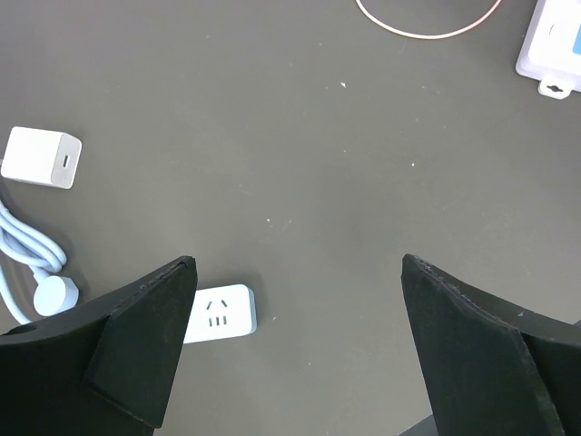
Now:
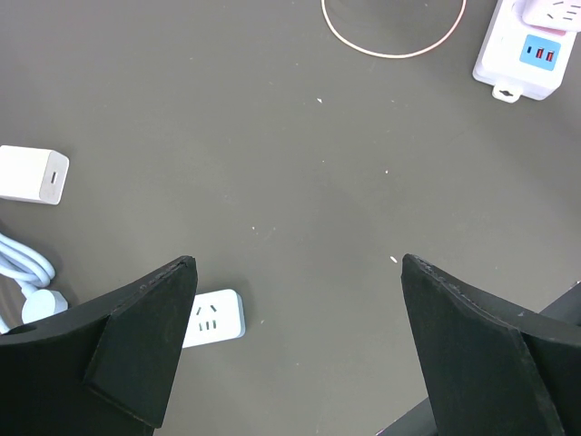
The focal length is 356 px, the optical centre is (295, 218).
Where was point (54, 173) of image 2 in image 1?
[66, 156]
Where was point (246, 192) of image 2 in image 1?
[262, 182]
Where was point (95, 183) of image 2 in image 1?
[107, 167]
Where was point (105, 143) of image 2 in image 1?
[118, 126]
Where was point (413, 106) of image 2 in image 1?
[445, 93]
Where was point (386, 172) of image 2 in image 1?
[412, 164]
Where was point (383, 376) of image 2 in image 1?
[399, 381]
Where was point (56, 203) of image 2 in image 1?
[69, 187]
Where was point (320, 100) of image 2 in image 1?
[343, 84]
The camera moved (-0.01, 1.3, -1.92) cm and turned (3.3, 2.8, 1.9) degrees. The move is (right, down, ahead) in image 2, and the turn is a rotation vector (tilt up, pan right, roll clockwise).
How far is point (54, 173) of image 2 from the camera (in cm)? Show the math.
In image 1: (66, 156)
Lens distortion: small
Corrected for the turn = (66, 156) rotated by (-3.3, -2.8, -1.9) degrees = (41, 183)
Parallax in x = 41 - 54 = -13 px
Pixels from centre = 41 - 295 = -254 px
Depth = (focal length · move right - pixels from centre · move ahead) / parallax = (356 · (-0.01) - (-254) · (-1.92)) / (-13) = (-3.56 - 487.68) / (-13) = -491.24 / (-13) = 37.8 cm
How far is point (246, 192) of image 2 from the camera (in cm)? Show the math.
In image 1: (262, 182)
Lens distortion: small
Corrected for the turn = (262, 182) rotated by (-3.3, -2.8, -1.9) degrees = (244, 204)
Parallax in y = 204 - 192 = 12 px
Pixels from centre = 204 - 218 = -14 px
Depth = (focal length · move down - pixels from centre · move ahead) / parallax = (356 · 1.3 - (-14) · (-1.92)) / 12 = (462.8 - 26.88) / 12 = 435.92 / 12 = 36.3 cm
